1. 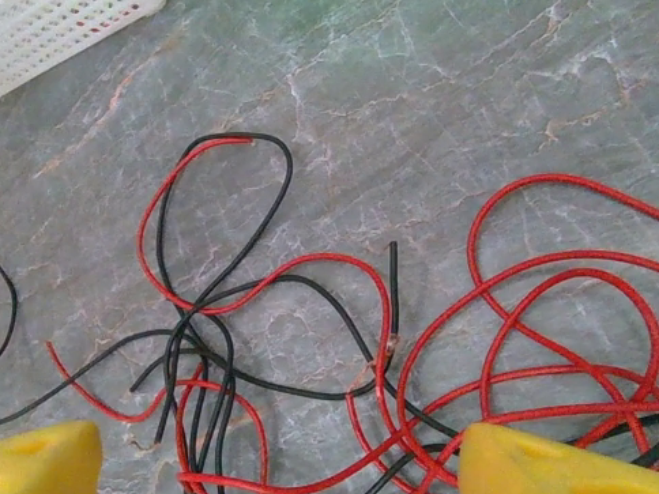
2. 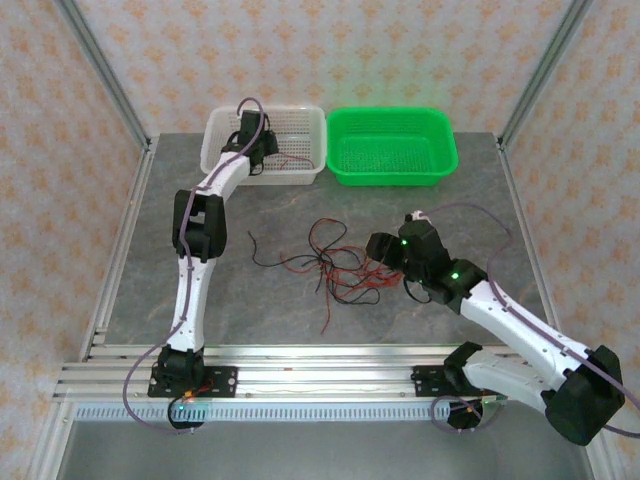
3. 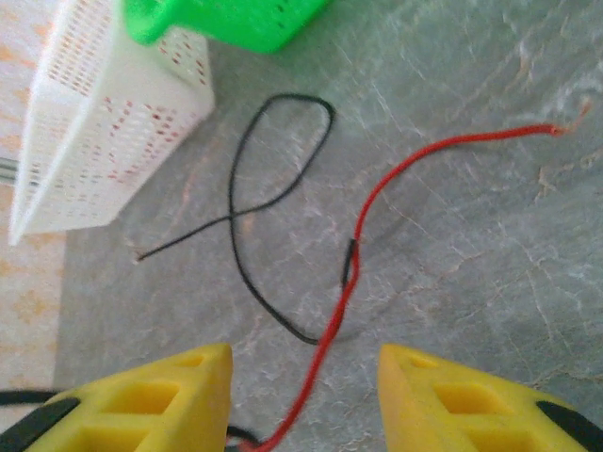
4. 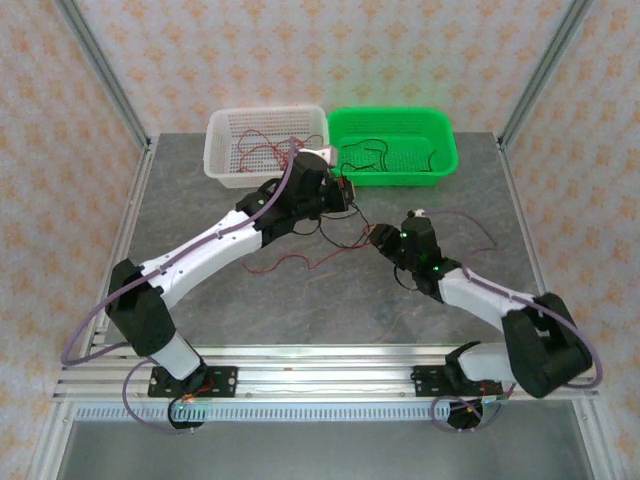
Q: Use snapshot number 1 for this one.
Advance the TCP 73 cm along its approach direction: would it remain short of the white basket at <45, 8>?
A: No.
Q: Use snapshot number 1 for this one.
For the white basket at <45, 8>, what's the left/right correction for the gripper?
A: 15.8 cm to the left.
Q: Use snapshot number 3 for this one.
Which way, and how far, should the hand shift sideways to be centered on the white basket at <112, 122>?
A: 15.6 cm to the left.
